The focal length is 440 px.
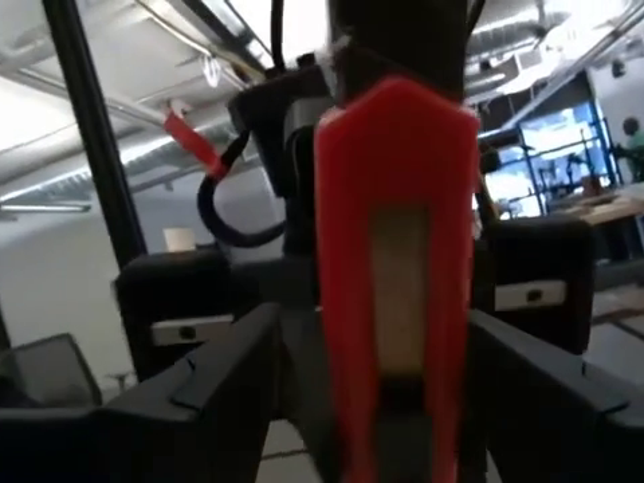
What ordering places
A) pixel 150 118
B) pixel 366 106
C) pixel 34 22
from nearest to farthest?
pixel 366 106, pixel 34 22, pixel 150 118

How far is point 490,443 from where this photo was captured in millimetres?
87

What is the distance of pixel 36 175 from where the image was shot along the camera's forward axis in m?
3.932

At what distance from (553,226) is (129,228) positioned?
1.902 ft

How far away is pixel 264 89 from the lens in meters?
0.231

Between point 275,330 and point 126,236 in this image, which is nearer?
point 275,330

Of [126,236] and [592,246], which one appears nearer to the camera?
[592,246]

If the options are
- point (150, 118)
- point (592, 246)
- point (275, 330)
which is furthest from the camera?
point (150, 118)

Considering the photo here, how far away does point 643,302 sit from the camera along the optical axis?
2301 millimetres

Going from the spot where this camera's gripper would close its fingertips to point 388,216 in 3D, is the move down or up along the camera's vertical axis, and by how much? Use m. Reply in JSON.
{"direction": "up", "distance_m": 0.023}

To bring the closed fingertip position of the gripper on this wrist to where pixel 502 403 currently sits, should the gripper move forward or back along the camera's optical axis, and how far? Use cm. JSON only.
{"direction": "back", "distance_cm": 2.7}

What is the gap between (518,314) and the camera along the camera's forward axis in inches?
6.58

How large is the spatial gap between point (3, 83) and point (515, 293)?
3.700 m

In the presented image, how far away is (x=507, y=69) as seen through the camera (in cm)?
441.6

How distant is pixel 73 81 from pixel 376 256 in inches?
27.08

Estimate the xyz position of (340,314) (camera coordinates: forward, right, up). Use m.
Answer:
(0.080, 0.003, -0.013)

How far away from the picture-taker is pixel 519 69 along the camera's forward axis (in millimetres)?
4406

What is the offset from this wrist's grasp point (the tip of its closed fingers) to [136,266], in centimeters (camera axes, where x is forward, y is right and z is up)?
(5.4, -8.1, 1.0)

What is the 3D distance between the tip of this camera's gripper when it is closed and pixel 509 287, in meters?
0.080

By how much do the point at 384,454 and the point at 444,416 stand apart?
0.014 m

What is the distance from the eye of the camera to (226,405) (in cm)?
6.7

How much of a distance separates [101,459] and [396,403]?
0.200ft

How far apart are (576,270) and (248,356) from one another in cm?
14.0

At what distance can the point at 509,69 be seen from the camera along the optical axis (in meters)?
4.414

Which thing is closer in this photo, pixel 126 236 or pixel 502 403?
pixel 502 403

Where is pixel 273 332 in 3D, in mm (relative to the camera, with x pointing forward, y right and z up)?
(93, -10, -19)

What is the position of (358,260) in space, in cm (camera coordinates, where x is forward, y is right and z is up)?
(7.5, 0.6, -0.3)
